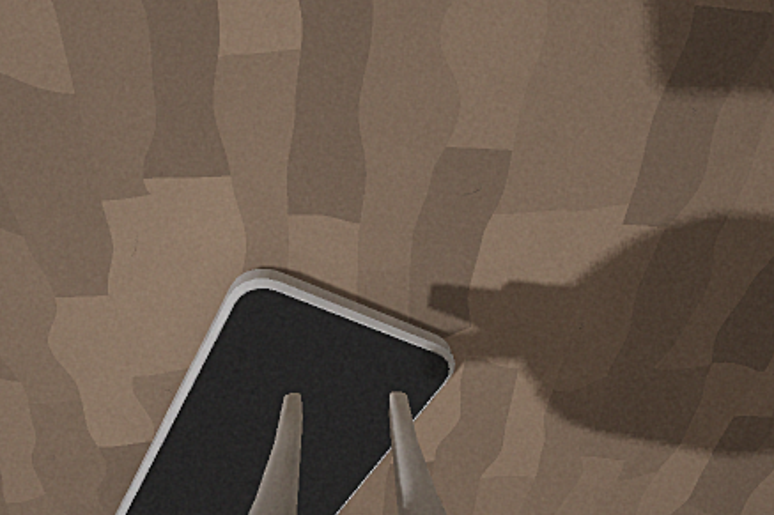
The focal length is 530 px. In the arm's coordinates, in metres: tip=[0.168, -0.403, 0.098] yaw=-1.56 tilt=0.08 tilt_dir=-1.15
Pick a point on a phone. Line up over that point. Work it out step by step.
Phone: at (239, 418)
Going straight down, the gripper lands at: (331, 272)
Error right in the picture ~ -0.029 m
Error up in the picture ~ -0.045 m
Picture right, in the arm's axes = (cos(yaw), sin(yaw)) = (cos(-1.56), sin(-1.56)) = (0.011, -1.000)
Picture up, in the arm's axes = (-sin(yaw), cos(yaw)) = (1.000, 0.011)
Move = error right * picture right + error up * picture up = -0.029 * (0.011, -1.000) + (-0.045) * (1.000, 0.011) = (-0.045, 0.029) m
Goal = tip + move = (0.168, -0.403) + (-0.045, 0.029) = (0.123, -0.374) m
Distance to move = sqrt((-0.045)**2 + 0.029**2) = 0.054 m
Lined up to begin with (within 0.02 m)? 0.054 >= 0.02, so no
